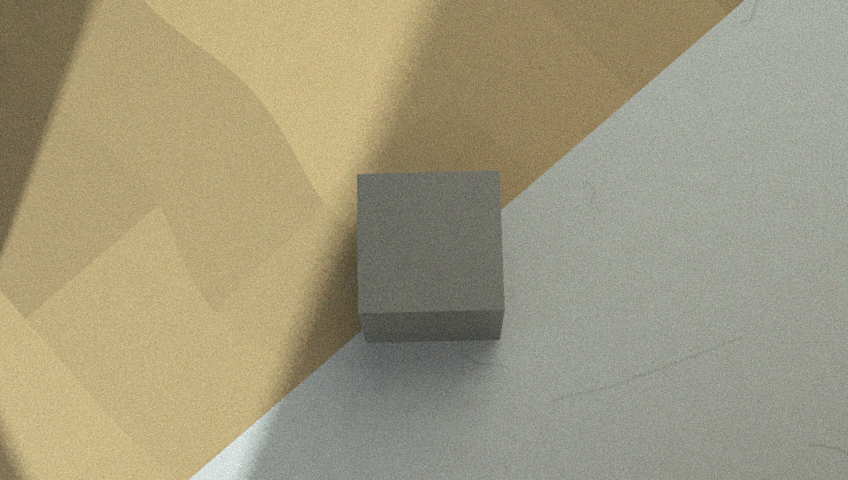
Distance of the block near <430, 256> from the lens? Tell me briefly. Roughly 411 millimeters.
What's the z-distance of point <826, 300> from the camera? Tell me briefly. It's roughly 447 millimeters from the lens.
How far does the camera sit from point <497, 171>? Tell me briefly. It's 417 millimeters away.
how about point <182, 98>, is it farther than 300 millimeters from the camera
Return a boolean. True
